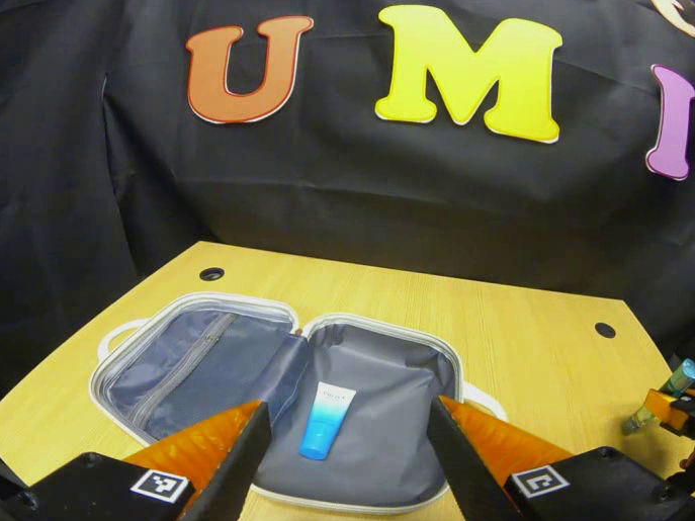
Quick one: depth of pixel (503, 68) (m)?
0.446 m
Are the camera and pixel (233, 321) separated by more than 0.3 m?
yes
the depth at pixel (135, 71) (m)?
0.571 m
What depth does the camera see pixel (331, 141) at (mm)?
603 mm
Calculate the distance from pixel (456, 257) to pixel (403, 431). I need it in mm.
447 mm
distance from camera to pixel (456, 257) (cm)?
66.3 cm
